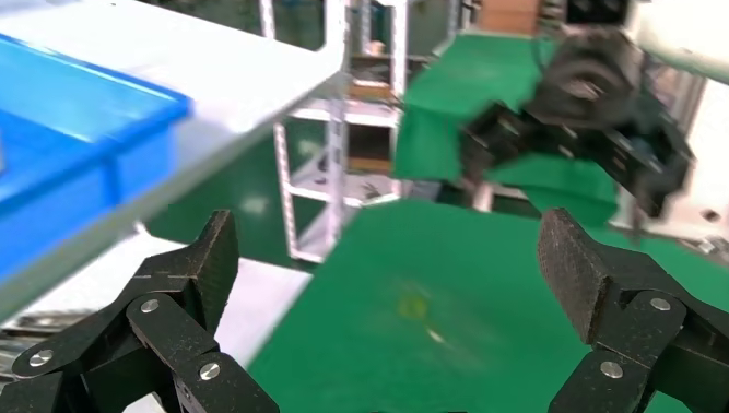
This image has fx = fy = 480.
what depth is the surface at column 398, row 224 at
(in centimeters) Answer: 78.4 cm.
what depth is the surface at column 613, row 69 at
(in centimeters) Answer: 32.5 cm.
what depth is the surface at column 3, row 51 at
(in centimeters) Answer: 39.4 cm.
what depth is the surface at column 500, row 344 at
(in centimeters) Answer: 57.0 cm.
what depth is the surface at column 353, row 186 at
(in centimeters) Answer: 170.8 cm.
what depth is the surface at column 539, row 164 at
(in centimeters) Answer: 131.1 cm.
